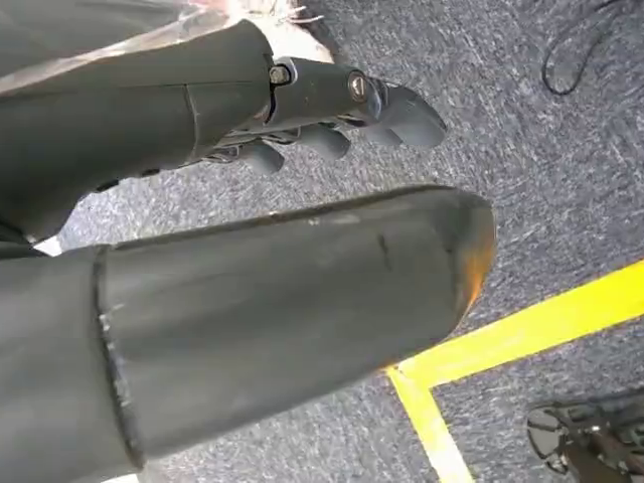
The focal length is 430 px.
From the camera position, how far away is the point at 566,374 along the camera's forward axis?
57.2 centimetres

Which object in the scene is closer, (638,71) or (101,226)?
(638,71)

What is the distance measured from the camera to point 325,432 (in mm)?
861

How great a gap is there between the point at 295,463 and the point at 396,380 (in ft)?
1.141

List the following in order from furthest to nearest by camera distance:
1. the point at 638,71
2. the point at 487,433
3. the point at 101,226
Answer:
the point at 101,226 > the point at 487,433 > the point at 638,71

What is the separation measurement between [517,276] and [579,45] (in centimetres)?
30.4

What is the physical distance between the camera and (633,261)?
51.1 centimetres

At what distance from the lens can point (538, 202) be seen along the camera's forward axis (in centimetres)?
56.8

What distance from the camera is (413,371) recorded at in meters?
0.725

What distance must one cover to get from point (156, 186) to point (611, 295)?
97.6 centimetres

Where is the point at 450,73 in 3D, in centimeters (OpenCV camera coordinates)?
(18.6, -24.3, 61.9)

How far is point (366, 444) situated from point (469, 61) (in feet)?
2.226

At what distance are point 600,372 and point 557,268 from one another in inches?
5.70

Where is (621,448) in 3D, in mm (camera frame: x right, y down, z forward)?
(361, 250, 503)

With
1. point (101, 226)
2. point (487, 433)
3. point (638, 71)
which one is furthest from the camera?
point (101, 226)

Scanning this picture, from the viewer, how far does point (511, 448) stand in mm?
634

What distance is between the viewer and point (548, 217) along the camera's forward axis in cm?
56.3

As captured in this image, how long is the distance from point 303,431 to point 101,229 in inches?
32.94

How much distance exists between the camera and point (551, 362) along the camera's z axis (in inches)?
22.90

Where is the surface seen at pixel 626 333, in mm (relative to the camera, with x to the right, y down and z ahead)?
(381, 115, 524)

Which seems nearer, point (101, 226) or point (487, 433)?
point (487, 433)

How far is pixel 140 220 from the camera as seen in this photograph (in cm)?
114.9

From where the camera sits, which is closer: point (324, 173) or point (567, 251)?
point (567, 251)
